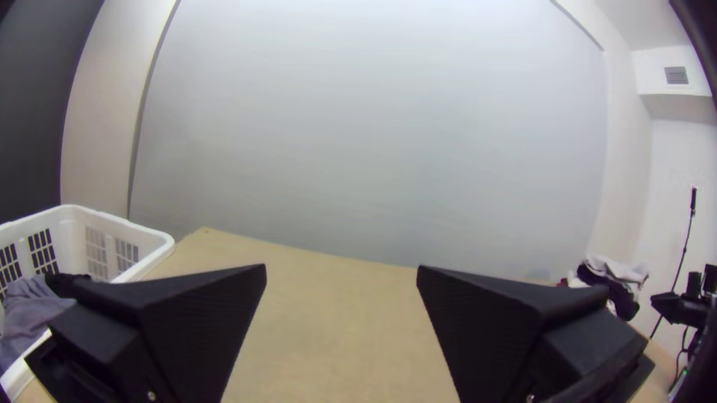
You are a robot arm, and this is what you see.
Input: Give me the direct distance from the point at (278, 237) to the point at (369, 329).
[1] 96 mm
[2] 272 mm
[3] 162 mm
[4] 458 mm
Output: [4]
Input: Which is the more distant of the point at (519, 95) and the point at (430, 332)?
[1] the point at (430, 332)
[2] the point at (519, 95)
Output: [2]
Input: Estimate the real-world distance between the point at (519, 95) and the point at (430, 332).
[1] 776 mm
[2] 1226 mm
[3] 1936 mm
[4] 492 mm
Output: [1]
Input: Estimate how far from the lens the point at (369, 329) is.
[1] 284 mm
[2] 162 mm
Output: [1]
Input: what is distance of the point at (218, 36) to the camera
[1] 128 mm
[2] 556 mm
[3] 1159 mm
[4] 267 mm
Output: [2]
